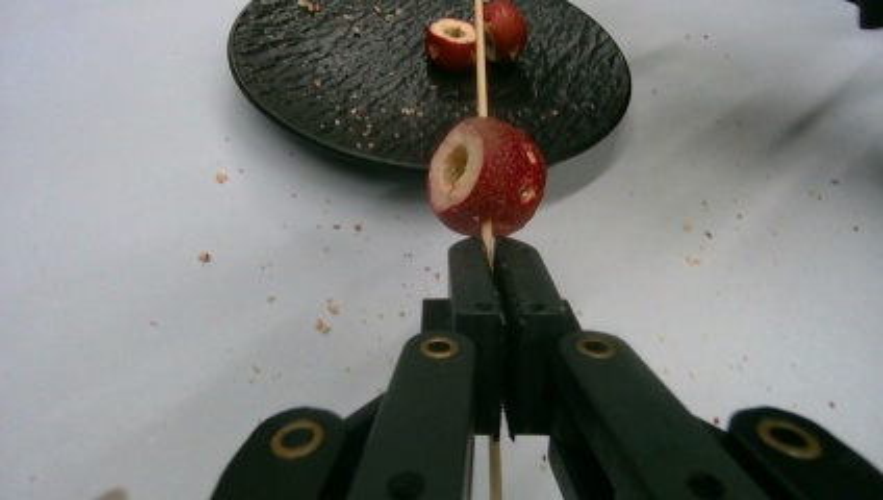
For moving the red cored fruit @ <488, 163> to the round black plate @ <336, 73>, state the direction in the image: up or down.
up
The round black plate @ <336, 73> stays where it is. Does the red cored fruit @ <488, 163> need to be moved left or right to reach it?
left
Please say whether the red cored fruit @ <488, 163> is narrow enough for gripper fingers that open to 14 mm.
nope
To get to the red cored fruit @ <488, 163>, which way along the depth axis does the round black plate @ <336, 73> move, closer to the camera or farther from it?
closer
